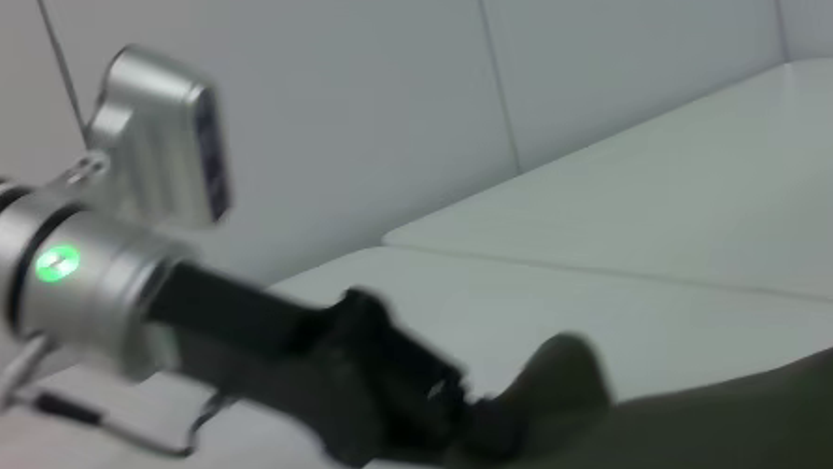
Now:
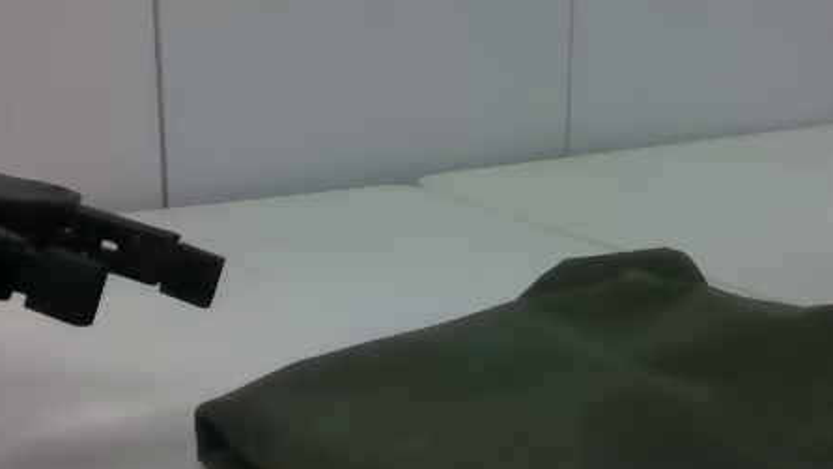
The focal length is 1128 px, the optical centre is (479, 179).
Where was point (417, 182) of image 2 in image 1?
[381, 240]
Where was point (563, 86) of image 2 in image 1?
[498, 106]
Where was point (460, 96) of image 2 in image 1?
[401, 143]
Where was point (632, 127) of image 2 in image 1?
[576, 124]
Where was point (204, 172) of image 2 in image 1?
hidden
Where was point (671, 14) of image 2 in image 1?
[584, 7]
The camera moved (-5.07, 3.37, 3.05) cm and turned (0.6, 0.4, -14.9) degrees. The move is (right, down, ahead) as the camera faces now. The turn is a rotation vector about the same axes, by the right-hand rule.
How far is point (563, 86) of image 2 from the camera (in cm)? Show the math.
Match in image 1: (498, 106)
Lens distortion: small
Corrected for the turn = (498, 106) rotated by (-0.6, -0.4, 14.9) degrees = (507, 124)
Parallax in x = 507 - 563 = -56 px
Pixels from centre = 507 - 479 = 28 px
Depth = (focal length × move right - pixels from centre × move ahead) / parallax = (1128 × (-5.07) - 28 × 3.05) / (-56) = (-5718.96 - 85.4) / (-56) = -5804.36 / (-56) = 103.6 cm
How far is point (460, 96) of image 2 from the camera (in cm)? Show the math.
Match in image 1: (401, 143)
Lens distortion: small
Corrected for the turn = (401, 143) rotated by (-0.6, -0.4, 14.9) degrees = (404, 135)
Parallax in x = 404 - 460 = -56 px
Pixels from centre = 404 - 479 = -75 px
Depth = (focal length × move right - pixels from centre × move ahead) / parallax = (1128 × (-5.07) - (-75) × 3.05) / (-56) = (-5718.96 - (-228.75)) / (-56) = -5490.21 / (-56) = 98.0 cm
